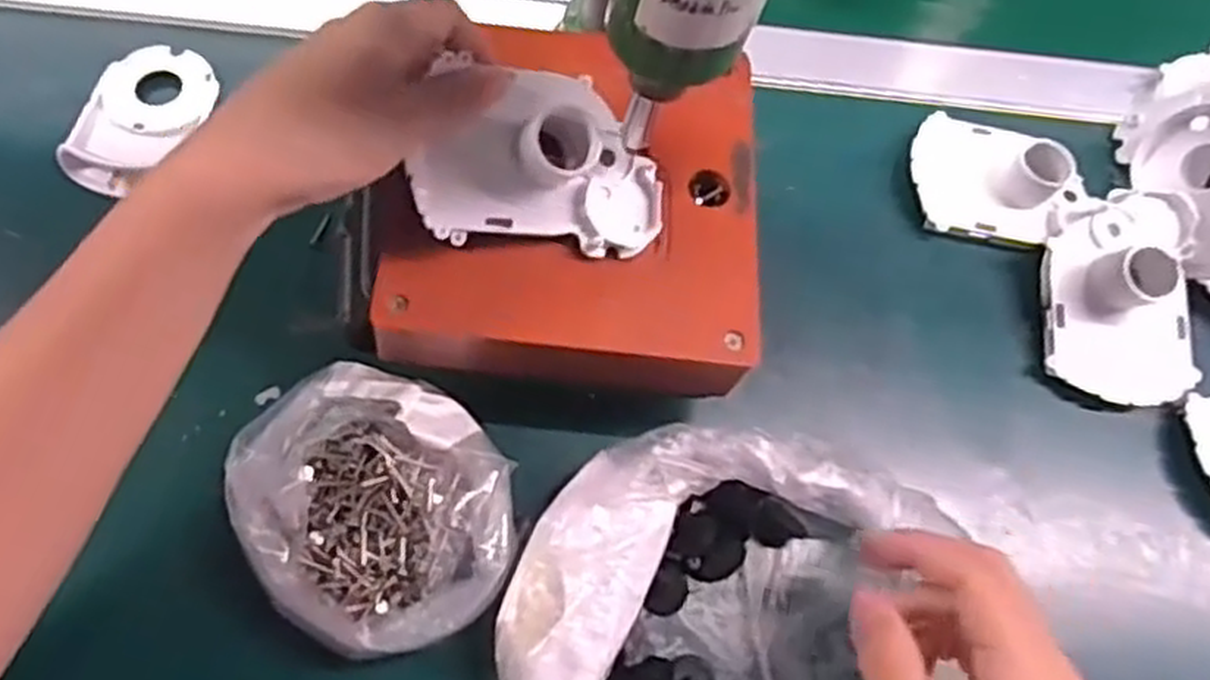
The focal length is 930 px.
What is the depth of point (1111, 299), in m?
0.42
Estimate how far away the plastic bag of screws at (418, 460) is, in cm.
37.5
